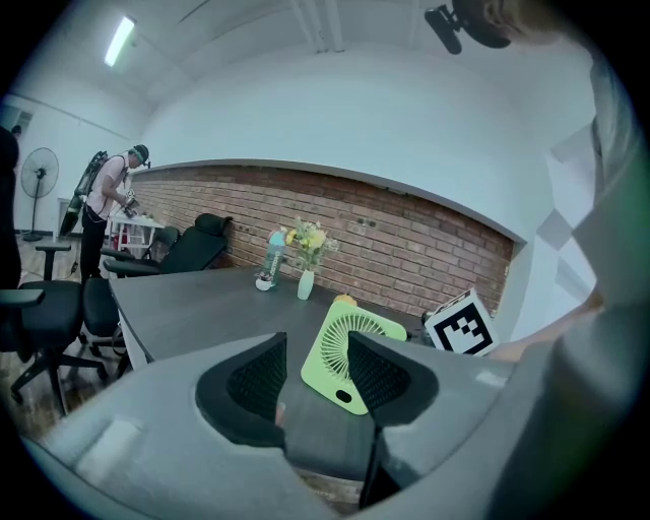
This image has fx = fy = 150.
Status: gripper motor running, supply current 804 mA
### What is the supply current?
804 mA

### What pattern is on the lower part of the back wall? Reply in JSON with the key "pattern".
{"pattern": "brick"}

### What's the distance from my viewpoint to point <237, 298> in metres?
0.473 meters.

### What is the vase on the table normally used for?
A vase is normally used for holding flowers.

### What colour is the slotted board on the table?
The slotted board is light green.

